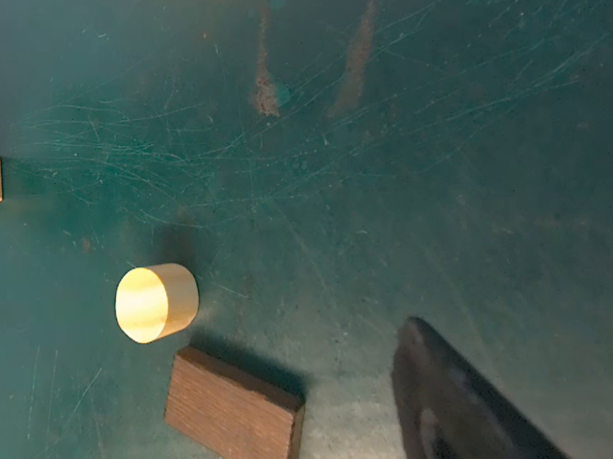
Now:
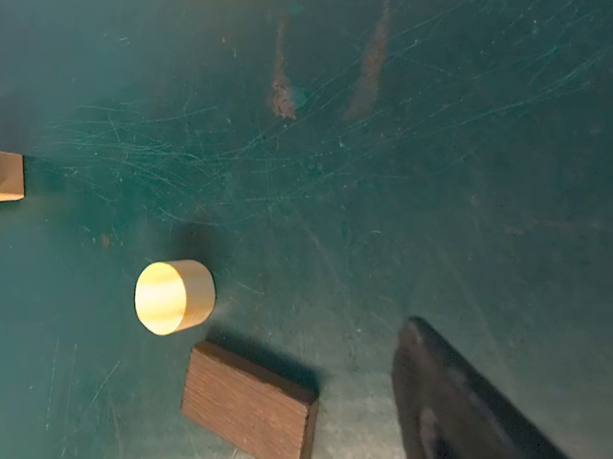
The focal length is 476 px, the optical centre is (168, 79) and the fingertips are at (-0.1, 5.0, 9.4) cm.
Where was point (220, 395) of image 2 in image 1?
[204, 403]
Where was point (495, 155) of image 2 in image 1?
[482, 152]
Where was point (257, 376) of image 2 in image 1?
[241, 383]
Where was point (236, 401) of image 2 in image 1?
[220, 409]
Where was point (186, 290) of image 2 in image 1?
[168, 296]
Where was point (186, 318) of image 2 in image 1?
[168, 324]
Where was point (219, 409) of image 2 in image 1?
[203, 418]
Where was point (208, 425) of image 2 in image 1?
[192, 434]
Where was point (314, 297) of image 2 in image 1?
[300, 300]
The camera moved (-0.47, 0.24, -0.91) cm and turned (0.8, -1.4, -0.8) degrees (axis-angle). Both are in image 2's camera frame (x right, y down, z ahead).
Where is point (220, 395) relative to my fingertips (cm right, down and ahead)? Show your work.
Same point in image 1: (204, 403)
Lens distortion: small
With the camera's turn undone = (204, 403) rotated by (-0.8, 1.4, 0.8) degrees = (211, 414)
Parallax in y = 414 - 395 = 19 px
Pixels from centre = 414 - 79 = 335 px
Depth = (focal length * move down - pixels from centre * move ahead) / parallax = (476 * 0.24 - 335 * (-0.91)) / 19 = (114.24 - (-304.85)) / 19 = 419.09 / 19 = 22.1 cm
Right of the camera ≈ 2.4 cm
Down from the camera ≈ 13.8 cm
From the fingertips = (right, down, depth) - fingertips = (2.4, 13.8, 22.1) - (-0.1, 5.0, 9.4) = (2.5, 8.8, 12.7) cm
Between the fingers? no
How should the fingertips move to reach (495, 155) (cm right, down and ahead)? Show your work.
Same point in image 1: (482, 152)
Lens distortion: small
With the camera's turn undone = (482, 152) rotated by (-0.8, 1.4, 0.8) degrees = (499, 165)
Parallax in y = 165 - 155 = 10 px
Pixels from centre = 165 - 79 = 86 px
Depth = (focal length * move down - pixels from centre * move ahead) / parallax = (476 * 0.24 - 86 * (-0.91)) / 10 = (114.24 - (-78.26)) / 10 = 192.5 / 10 = 19.2 cm
Right of the camera ≈ 13.2 cm
Down from the camera ≈ 2.9 cm
From the fingertips = (right, down, depth) - fingertips = (13.2, 2.9, 19.2) - (-0.1, 5.0, 9.4) = (13.3, -2.1, 9.8) cm
Between the fingers? no
